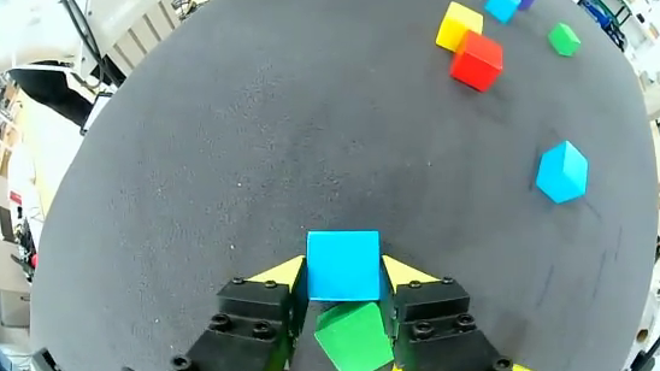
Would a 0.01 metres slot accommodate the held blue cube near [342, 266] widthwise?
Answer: no
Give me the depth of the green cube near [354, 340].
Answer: Roughly 0.086 metres from the viewpoint.
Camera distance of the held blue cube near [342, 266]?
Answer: Depth: 0.096 metres.
